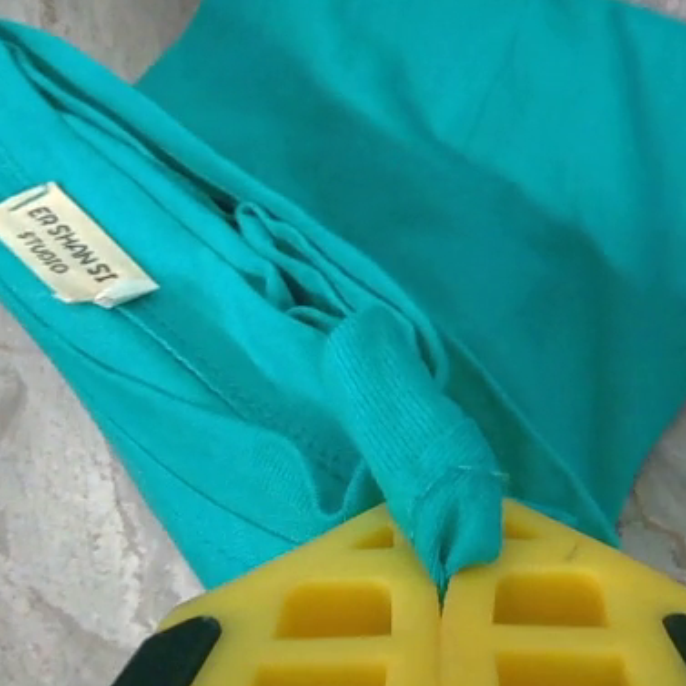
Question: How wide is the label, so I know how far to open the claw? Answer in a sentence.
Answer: To grasp the label, the gripper must open about 15 millimetres.

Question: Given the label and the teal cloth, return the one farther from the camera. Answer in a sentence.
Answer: Seen from the camera, of the label and the teal cloth the further one is the teal cloth.

